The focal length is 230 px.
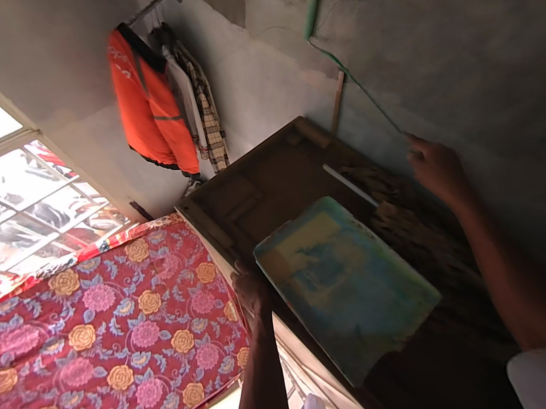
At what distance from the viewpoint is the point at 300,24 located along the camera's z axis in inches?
26.14

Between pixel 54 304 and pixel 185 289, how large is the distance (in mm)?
939

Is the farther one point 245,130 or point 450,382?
point 245,130

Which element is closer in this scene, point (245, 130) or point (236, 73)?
point (236, 73)

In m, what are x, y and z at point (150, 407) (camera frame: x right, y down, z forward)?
(-1.024, 1.694, 1.936)

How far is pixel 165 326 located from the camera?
202.0cm

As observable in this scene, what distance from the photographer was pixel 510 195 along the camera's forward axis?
0.537 m

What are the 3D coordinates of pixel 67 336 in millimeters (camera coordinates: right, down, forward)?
(-1610, 1040, 1819)

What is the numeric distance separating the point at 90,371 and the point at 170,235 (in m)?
1.208

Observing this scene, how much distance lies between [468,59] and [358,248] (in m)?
0.446

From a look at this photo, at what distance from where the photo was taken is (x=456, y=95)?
1.573 ft

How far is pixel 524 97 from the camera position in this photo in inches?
16.11

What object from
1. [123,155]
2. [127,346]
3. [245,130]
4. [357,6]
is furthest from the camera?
[127,346]

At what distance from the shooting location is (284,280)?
567 millimetres

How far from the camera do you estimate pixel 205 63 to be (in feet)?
3.792

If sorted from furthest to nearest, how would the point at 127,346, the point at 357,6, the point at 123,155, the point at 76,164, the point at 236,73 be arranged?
the point at 127,346, the point at 123,155, the point at 76,164, the point at 236,73, the point at 357,6

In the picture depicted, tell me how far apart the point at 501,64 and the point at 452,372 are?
0.616 metres

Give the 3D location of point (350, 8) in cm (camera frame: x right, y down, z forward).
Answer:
(18.4, -46.8, 55.2)

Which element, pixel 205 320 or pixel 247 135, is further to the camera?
pixel 205 320

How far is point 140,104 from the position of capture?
3.663 feet

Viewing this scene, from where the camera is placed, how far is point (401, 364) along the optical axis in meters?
0.536

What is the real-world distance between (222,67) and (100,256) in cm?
176.0

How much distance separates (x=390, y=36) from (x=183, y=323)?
2.359m
